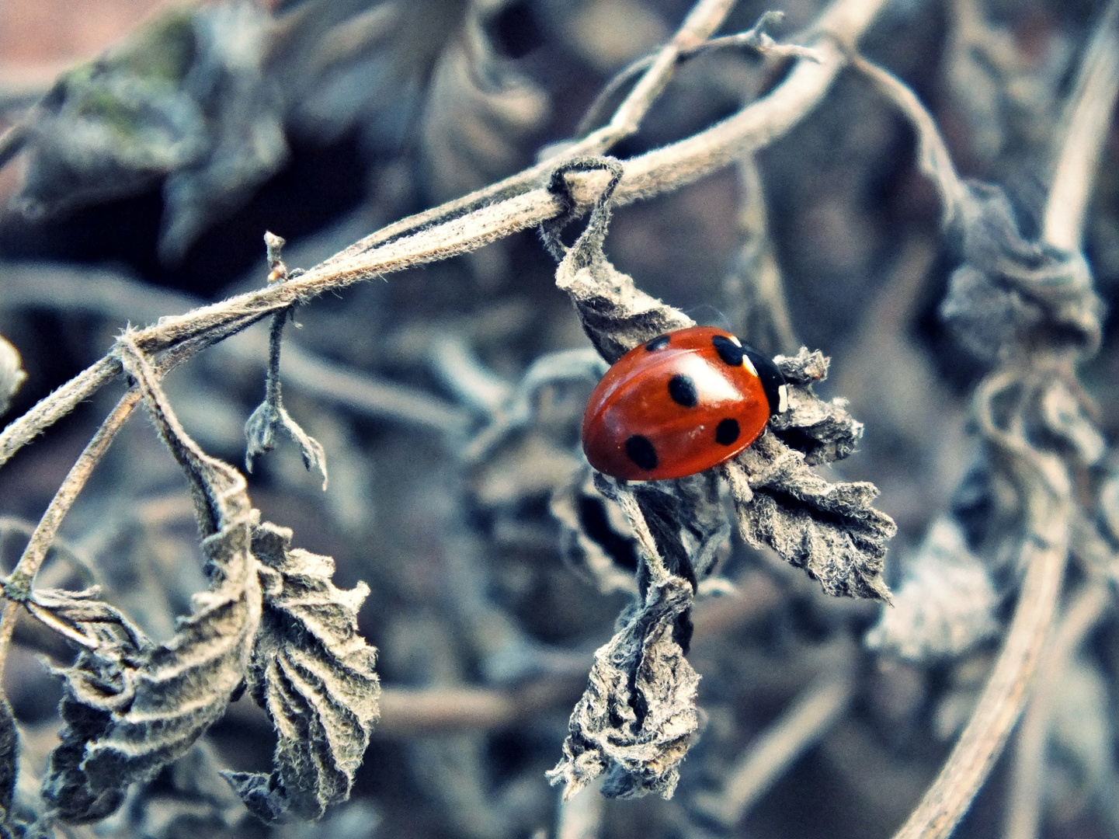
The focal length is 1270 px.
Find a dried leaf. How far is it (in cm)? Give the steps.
Position in the image: (170, 677)
Opposite edges: (103, 814), (217, 461)
Apparent size = √((217 - 103)² + (814 - 461)²) = 371 px
Actual size ≈ 1.2 cm
Depth = focal length × actual size / apparent size = 1270 × 1.2 / 371 = 4.1 cm
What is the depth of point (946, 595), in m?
0.056
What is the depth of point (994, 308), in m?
0.056
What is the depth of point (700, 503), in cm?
4.8
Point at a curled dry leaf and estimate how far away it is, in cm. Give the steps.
Position in the image: (693, 530)
Opposite edges: (616, 162), (670, 795)
Apparent size = √((670 - 616)² + (795 - 162)²) = 635 px
Actual size ≈ 2.2 cm
Depth = focal length × actual size / apparent size = 1270 × 2.2 / 635 = 4.4 cm
